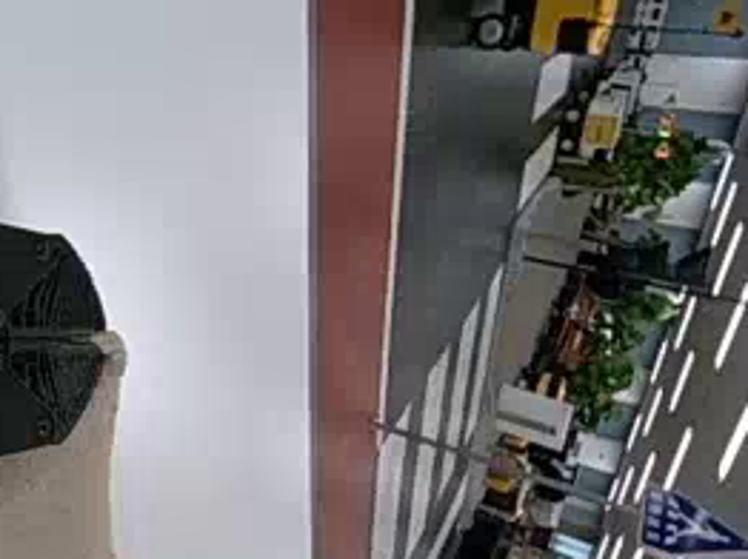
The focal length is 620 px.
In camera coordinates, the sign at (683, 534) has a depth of 304.7 centimetres.
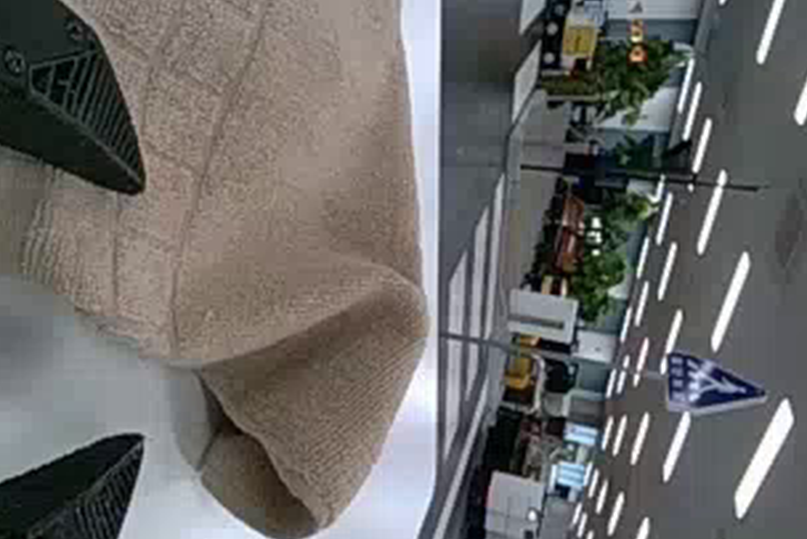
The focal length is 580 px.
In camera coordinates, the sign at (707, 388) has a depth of 310.9 centimetres.
